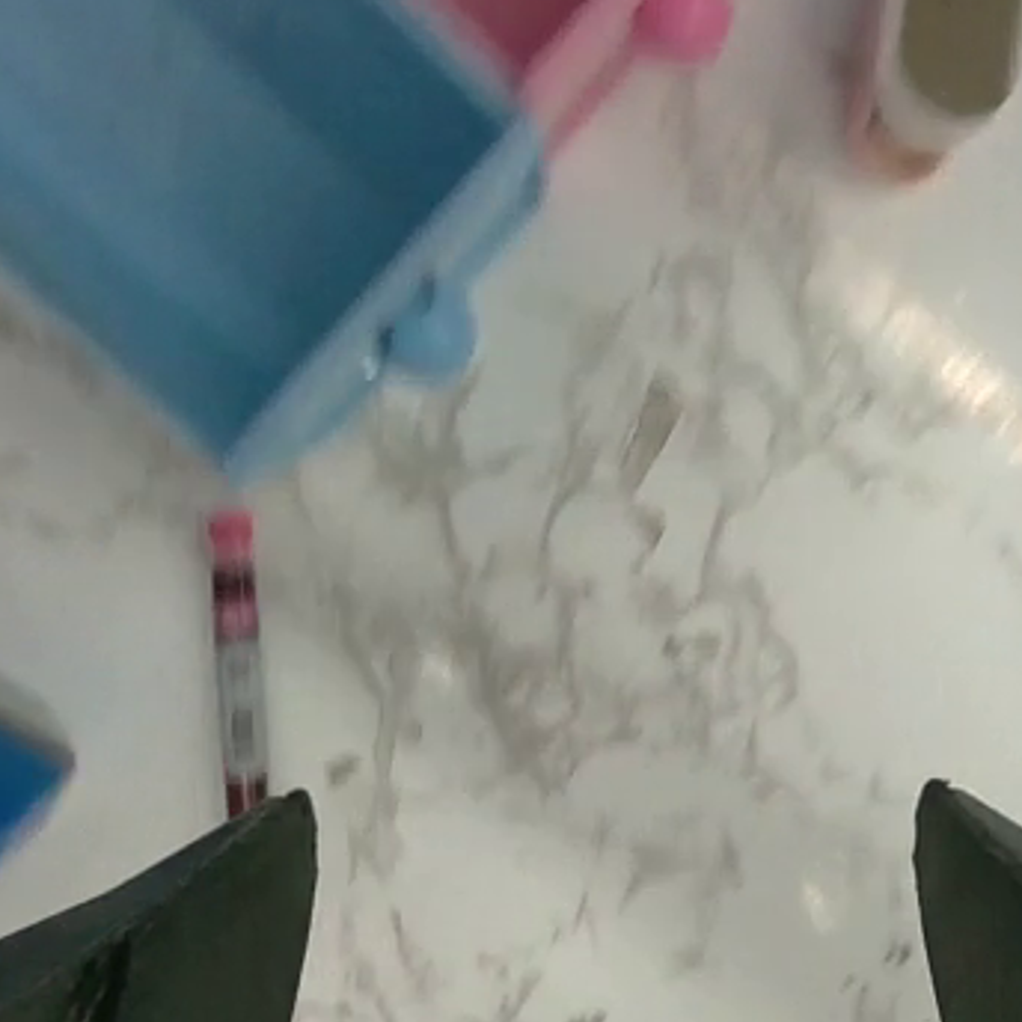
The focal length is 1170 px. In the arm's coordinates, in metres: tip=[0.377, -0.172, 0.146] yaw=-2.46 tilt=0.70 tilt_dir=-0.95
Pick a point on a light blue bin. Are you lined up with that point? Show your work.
Light blue bin: at (236, 158)
Spot straight below the gripper: (593, 651)
Error right in the image: about -0.073 m
Error up in the image: about 0.107 m
Image right, in the arm's axes = (cos(yaw), sin(yaw)) = (cos(-2.46), sin(-2.46)) = (-0.777, -0.630)
Image up, in the arm's axes = (-sin(yaw), cos(yaw)) = (0.630, -0.777)
Move = error right * image right + error up * image up = -0.073 * (-0.777, -0.630) + 0.107 * (0.630, -0.777) = (0.124, -0.037) m
Target = tip + move = (0.377, -0.172) + (0.124, -0.037) = (0.501, -0.209) m
Length of the move = sqrt(0.124^2 + (-0.037)^2) = 0.129 m
Lined up (within 0.02 m)? 0.129 >= 0.02, so no
